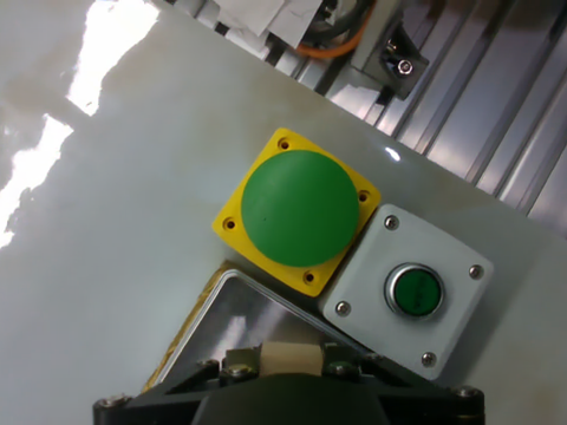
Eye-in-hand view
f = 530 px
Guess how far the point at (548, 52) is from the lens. From the viewpoint of this photo, the point at (548, 52) is 363 millimeters away.
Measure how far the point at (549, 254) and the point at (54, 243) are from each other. The point at (549, 254) and the point at (54, 243) are 320 millimeters apart.
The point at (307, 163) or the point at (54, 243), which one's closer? For the point at (54, 243) versus the point at (307, 163), closer to the camera is the point at (307, 163).
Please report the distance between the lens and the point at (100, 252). Relative to the camera, the point at (100, 252) sits at a depth of 341 millimeters.
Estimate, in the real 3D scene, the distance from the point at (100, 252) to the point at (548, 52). Straight-line distance, the point at (100, 252) to the point at (548, 52): 327 millimeters.
